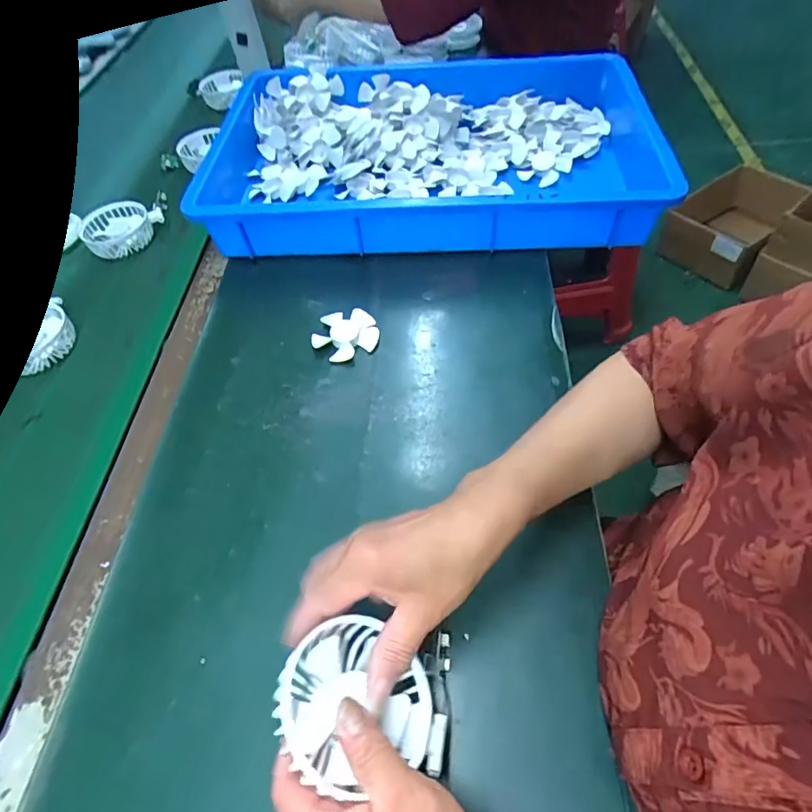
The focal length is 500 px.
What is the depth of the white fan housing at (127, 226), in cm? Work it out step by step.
Endpoints: (82, 242), (164, 213)
Real span ≈ 12.0 cm
Apparent span = √((164 − 82)² + (242 − 213)²) = 87 px
Distance = focal length × real span ÷ apparent span = 500 × 12.0 ÷ 87 = 69.0 cm
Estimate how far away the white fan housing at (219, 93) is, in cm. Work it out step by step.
Endpoints: (196, 90), (239, 89)
Real span ≈ 8.1 cm
Apparent span = √((239 − 196)² + (90 − 89)²) = 43 px
Distance = focal length × real span ÷ apparent span = 500 × 8.1 ÷ 43 = 94.2 cm
